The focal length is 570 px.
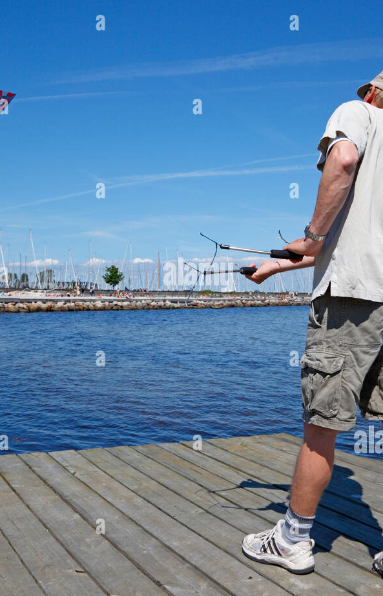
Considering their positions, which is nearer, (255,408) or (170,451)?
(170,451)

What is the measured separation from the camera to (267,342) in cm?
3138

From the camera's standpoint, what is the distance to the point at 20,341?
92.7 ft

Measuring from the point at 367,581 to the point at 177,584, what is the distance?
87 centimetres

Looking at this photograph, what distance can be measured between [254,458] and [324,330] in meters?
2.46

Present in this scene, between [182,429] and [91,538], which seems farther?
[182,429]

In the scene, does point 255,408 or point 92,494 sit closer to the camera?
point 92,494

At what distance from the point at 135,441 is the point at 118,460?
14.5 ft

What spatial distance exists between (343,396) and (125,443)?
684cm

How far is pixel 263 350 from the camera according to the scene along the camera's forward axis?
26402mm

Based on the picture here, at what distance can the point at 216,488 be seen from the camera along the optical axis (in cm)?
391

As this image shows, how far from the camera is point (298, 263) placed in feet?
9.17

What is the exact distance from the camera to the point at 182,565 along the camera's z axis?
108 inches

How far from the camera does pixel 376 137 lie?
2.48 metres

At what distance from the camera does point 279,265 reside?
278 centimetres

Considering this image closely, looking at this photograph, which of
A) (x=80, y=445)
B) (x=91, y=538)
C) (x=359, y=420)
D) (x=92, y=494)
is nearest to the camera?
(x=91, y=538)

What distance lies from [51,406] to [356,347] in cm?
1035

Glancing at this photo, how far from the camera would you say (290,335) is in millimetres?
37492

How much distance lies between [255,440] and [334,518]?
1.97m

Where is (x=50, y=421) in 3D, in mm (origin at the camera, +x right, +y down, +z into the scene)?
(-2566, 2265, 10423)

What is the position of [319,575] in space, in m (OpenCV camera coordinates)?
(0.60, 1.30, 2.66)

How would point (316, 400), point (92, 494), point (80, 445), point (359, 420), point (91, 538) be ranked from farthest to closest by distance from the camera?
point (359, 420) → point (80, 445) → point (92, 494) → point (91, 538) → point (316, 400)

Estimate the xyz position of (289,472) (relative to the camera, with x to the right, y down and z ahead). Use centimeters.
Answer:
(75, 133, 431)
